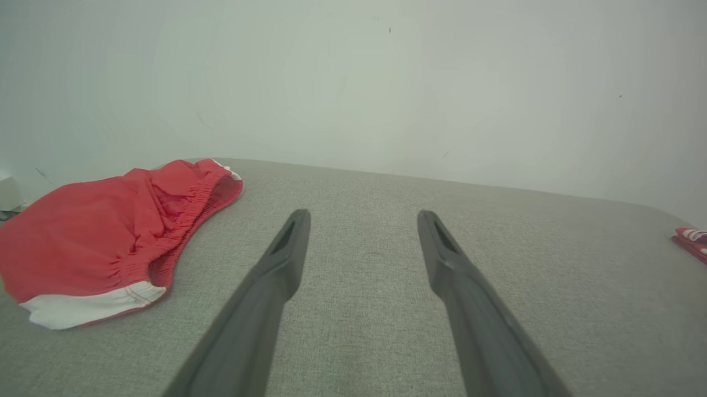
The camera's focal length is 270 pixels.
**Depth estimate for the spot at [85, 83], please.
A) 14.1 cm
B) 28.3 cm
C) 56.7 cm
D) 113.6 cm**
C

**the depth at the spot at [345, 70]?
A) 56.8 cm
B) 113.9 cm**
A

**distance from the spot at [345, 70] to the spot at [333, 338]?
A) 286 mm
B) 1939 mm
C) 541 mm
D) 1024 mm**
C

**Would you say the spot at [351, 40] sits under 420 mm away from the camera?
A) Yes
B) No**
B

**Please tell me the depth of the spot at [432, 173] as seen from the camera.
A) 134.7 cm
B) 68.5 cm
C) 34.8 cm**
B

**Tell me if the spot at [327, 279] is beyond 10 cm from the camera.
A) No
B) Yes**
B

